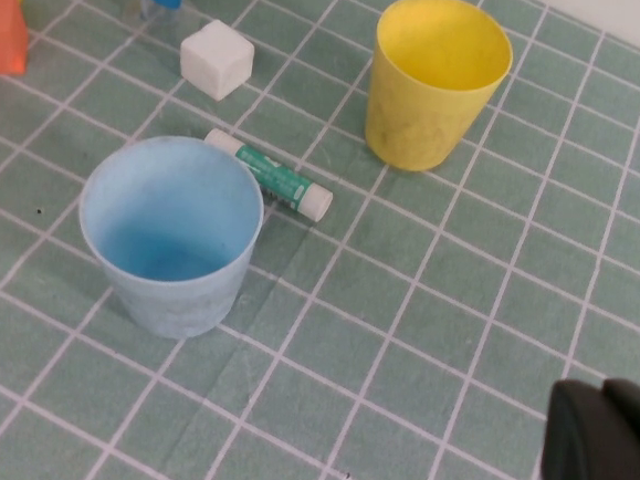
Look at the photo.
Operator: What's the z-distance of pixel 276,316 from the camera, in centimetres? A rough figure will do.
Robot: 37 cm
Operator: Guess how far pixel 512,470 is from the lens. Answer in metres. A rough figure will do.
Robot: 0.35 m
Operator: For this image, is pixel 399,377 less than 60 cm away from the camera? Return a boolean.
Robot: true
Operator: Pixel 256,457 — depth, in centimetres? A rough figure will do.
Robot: 33 cm
